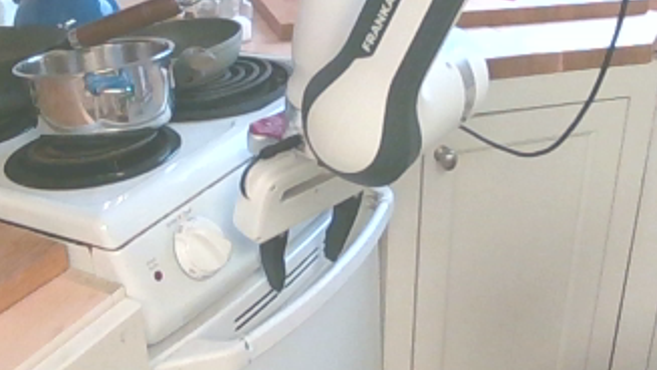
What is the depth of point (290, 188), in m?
0.754
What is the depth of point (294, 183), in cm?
75.5
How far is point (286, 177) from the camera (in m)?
0.737
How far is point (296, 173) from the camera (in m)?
0.744
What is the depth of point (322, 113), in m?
0.607
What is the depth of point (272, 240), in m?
0.795
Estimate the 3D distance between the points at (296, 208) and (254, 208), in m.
0.054
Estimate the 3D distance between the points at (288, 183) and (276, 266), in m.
0.114
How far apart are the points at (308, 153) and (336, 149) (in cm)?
14.0
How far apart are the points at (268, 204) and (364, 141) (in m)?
0.174
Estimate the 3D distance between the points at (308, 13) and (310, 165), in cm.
15.1
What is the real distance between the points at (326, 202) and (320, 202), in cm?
1.0
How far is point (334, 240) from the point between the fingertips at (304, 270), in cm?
4.8
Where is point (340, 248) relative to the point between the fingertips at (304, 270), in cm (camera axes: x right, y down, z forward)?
4.1, -2.3, 0.8
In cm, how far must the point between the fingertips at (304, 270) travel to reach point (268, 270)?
5.7
